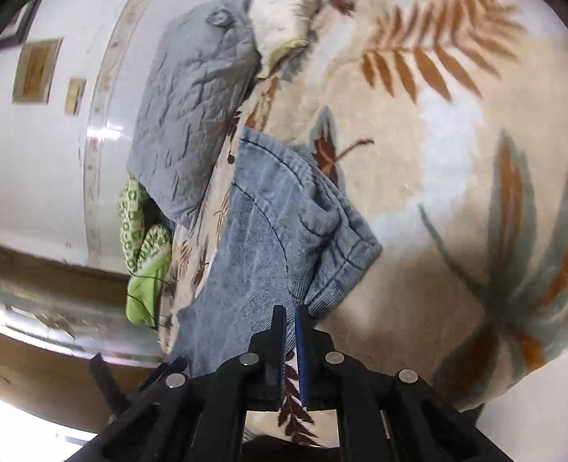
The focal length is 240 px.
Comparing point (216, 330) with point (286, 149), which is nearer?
point (286, 149)

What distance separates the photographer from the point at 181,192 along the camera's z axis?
59.4 centimetres

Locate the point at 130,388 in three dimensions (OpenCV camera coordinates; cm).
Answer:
(-80.5, 79.1, 83.6)

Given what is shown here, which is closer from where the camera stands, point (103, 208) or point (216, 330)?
point (216, 330)

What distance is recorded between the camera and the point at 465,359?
71mm

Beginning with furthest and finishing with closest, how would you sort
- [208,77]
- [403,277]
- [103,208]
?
1. [103,208]
2. [208,77]
3. [403,277]

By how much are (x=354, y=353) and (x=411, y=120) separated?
0.480 ft

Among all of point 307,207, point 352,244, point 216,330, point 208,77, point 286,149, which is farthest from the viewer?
point 208,77

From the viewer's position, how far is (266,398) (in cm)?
6.2

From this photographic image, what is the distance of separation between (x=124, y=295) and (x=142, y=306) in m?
0.590

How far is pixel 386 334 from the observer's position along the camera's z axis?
11.1cm

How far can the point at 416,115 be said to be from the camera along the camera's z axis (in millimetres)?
117

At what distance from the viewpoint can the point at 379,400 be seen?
0.193 ft

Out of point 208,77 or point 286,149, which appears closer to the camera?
point 286,149

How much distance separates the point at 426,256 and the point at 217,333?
0.871 feet

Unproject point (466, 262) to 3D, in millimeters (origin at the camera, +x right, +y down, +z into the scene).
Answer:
(83, 12, 84)

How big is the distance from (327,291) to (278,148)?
132mm

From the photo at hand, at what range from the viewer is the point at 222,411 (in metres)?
0.051

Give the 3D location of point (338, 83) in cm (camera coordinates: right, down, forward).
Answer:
(5.0, -14.1, 19.1)

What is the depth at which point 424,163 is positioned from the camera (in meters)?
0.111

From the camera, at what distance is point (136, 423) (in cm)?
4.2

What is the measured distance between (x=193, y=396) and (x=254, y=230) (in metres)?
0.187

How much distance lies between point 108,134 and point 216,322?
103.7 cm
